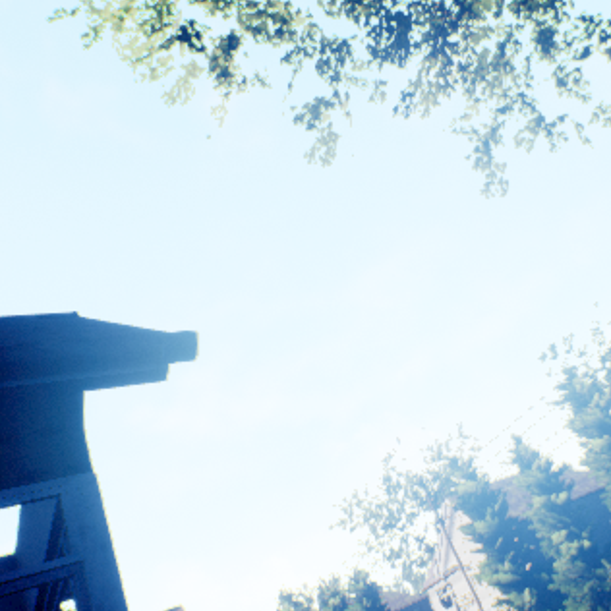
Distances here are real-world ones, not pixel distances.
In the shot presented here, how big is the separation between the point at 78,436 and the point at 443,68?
43.4 ft

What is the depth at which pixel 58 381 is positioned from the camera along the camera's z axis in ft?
13.7

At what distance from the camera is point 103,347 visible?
4120mm

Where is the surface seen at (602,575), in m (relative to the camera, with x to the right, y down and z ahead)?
(15.07, 13.73, 28.70)

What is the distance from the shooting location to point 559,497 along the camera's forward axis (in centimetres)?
3071

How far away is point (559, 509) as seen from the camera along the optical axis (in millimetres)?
31020

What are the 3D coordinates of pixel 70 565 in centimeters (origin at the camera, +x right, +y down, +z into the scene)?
(-140, 161, 398)

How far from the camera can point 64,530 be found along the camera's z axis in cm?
488

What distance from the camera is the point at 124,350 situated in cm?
417

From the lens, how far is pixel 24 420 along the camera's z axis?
442 centimetres

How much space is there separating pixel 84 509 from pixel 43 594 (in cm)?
256

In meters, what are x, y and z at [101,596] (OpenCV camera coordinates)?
(-1.20, 1.76, 3.86)

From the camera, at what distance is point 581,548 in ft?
97.6

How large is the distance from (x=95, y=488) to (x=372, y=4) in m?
11.3

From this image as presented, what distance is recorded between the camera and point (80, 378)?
4.23m
